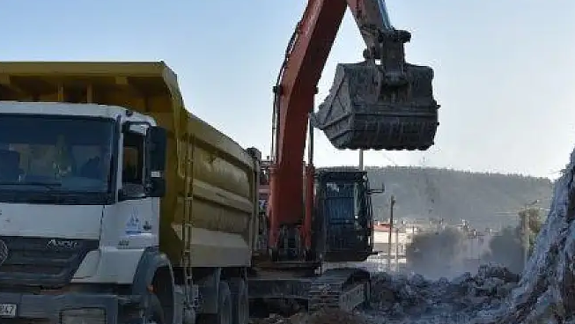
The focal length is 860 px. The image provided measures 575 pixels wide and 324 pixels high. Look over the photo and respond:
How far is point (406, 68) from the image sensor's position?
1153 cm

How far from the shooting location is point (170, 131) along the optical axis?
9.38 metres

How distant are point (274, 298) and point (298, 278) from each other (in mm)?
684

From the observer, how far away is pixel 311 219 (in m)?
17.8

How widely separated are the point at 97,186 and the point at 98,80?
6.21 feet

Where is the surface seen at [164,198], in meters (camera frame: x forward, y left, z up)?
(9.14, 1.32, -0.39)

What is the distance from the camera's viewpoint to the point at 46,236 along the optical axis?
24.7 ft

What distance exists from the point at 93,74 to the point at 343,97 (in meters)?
3.99

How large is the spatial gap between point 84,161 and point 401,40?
5.28 metres

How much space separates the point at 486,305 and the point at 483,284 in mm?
3929

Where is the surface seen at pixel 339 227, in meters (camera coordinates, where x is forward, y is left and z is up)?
(20.56, -1.23, -1.56)

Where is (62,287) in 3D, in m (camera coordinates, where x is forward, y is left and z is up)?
(7.64, 2.03, -1.13)

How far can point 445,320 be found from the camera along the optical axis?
1763 centimetres

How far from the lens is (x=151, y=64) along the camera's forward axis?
9.08 meters

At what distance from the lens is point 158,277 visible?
29.4ft

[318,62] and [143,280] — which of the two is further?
[318,62]

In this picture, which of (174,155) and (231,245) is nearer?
(174,155)

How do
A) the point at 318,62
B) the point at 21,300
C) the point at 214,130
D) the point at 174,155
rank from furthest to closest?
the point at 318,62
the point at 214,130
the point at 174,155
the point at 21,300

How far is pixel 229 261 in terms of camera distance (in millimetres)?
12259

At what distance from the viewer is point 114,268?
773cm

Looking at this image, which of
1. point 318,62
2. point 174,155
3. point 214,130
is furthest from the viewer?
point 318,62

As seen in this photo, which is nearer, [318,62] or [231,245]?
[231,245]

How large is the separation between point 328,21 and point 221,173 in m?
4.64
